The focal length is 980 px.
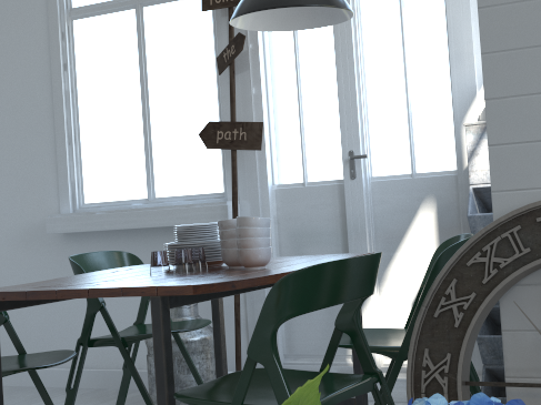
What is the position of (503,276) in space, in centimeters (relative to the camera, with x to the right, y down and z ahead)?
(72, 23, 303)

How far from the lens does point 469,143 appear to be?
4.91 metres

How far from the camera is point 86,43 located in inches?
275

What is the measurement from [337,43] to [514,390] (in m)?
3.25

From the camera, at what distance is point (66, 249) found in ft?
23.1

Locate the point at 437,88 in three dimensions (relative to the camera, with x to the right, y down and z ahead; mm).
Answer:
(976, -670, 5723)

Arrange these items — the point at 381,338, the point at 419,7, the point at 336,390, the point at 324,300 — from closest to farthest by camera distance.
the point at 324,300 < the point at 336,390 < the point at 381,338 < the point at 419,7

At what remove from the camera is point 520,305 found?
10.1 ft

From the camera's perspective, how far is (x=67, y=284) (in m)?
3.83

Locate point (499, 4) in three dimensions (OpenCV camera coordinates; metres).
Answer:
(0.73, -0.63, 3.10)

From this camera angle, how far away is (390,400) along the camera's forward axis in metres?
3.36

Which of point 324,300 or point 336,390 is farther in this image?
point 336,390

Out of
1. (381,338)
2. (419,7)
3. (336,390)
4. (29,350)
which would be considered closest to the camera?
(336,390)

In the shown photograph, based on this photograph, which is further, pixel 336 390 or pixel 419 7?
pixel 419 7

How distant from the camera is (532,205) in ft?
9.84

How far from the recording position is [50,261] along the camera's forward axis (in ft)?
23.3

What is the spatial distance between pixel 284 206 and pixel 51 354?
2195 millimetres

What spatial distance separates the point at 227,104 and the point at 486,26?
3360mm

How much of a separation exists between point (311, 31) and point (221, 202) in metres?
1.21

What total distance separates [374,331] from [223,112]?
240 centimetres

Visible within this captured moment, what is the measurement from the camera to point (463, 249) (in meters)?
3.10

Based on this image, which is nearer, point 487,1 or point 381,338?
point 487,1

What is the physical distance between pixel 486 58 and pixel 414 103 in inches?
105
